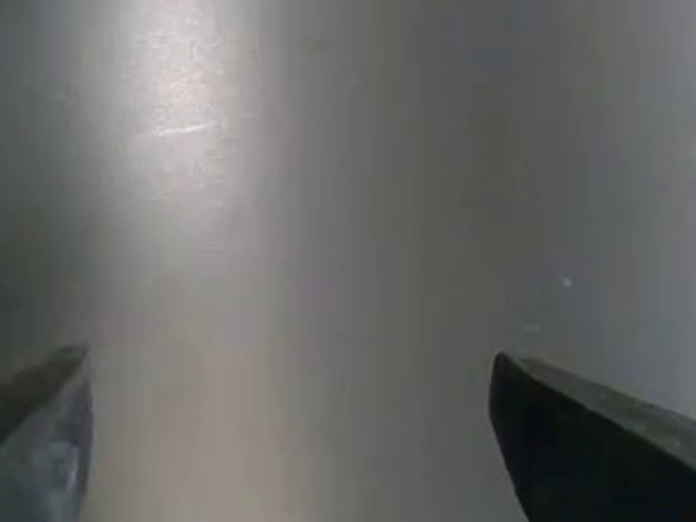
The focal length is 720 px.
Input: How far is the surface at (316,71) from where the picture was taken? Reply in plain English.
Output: The depth is 24 centimetres.
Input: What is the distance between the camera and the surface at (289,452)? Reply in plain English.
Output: Depth: 25 centimetres.
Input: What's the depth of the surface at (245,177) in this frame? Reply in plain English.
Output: That's 24 centimetres.
